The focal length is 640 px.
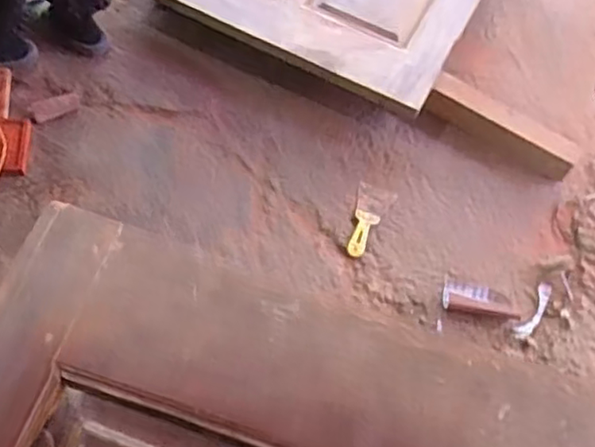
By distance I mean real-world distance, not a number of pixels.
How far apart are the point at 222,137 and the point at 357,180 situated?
36.4 centimetres

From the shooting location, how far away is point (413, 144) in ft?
5.377

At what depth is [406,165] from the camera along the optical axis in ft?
5.348

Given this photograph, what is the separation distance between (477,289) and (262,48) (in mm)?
775

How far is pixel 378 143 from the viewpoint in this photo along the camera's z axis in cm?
165.2

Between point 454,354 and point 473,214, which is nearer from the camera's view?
point 454,354

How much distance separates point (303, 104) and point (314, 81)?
0.064 metres

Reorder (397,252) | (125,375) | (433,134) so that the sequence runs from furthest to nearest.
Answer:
(433,134), (397,252), (125,375)

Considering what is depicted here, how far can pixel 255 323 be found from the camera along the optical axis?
2.134ft

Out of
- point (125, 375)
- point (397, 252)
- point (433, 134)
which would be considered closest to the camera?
point (125, 375)

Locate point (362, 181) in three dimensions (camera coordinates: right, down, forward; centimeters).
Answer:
(15.7, -9.9, 159.8)

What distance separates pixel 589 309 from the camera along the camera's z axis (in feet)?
4.773

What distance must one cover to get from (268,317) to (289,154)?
3.309ft

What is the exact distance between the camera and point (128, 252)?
68.8 cm

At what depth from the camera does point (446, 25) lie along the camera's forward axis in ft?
5.378

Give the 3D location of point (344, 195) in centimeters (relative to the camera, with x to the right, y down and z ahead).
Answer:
(11.2, -6.6, 158.7)

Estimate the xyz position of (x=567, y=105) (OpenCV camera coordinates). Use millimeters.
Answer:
(695, -299, 1745)

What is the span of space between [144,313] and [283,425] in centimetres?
18.1

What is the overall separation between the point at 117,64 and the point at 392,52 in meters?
0.739

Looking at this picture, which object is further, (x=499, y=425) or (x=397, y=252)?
(x=397, y=252)

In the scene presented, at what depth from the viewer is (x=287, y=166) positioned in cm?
162.7

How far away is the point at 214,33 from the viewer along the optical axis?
5.453ft

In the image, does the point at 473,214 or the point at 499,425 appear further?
the point at 473,214
